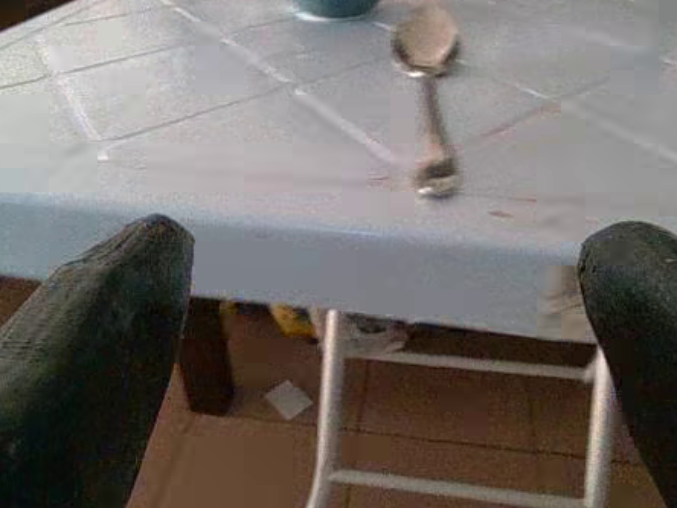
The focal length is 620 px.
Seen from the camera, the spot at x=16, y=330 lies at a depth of 6.7 cm.
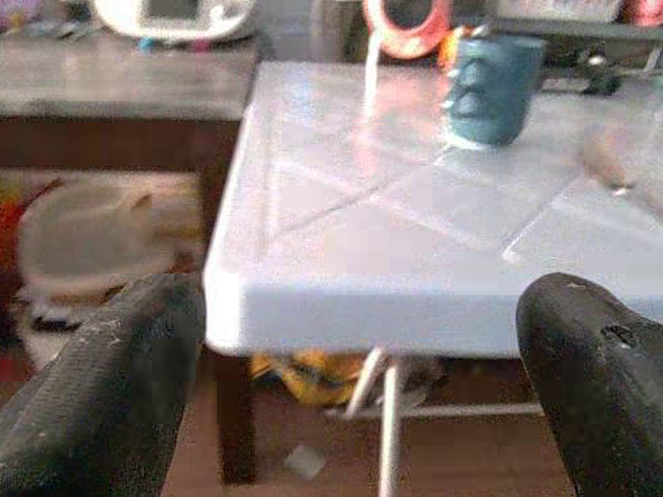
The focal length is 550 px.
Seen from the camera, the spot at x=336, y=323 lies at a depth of 27.0 cm.
